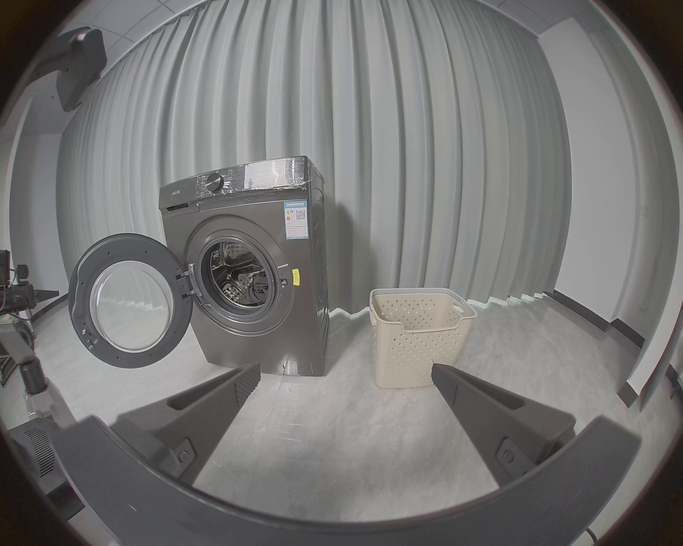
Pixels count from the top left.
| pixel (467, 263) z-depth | 1125 mm |
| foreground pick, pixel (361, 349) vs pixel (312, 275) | Pixel (312, 275) |
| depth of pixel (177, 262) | 516 mm |
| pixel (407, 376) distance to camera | 635 mm |
